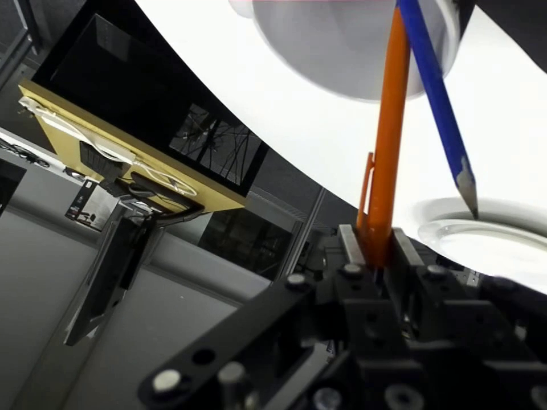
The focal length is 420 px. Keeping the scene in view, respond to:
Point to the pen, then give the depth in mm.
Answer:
(391, 122), 153 mm

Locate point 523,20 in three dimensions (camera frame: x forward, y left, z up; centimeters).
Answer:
(24.6, -15.5, 11.4)

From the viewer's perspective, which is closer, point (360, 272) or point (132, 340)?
point (360, 272)

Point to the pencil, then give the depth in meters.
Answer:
(437, 105), 0.141 meters

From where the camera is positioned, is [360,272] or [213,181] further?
[213,181]

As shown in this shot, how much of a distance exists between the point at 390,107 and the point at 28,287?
3.596 m

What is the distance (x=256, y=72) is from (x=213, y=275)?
3289mm

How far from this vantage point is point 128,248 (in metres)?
1.216

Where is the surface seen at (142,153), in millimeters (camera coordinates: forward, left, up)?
(1054, 326, 129)

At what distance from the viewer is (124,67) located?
4.070ft

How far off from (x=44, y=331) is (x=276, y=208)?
2018 millimetres

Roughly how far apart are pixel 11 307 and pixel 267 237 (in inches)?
78.87

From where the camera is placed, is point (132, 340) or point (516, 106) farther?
point (132, 340)

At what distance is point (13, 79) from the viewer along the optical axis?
2.619 meters

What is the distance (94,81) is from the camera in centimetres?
118.8

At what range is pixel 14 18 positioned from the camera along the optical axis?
2.432 meters

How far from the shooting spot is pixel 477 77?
0.310 meters

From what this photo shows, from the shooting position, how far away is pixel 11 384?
3142 mm

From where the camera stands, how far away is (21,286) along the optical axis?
10.354ft
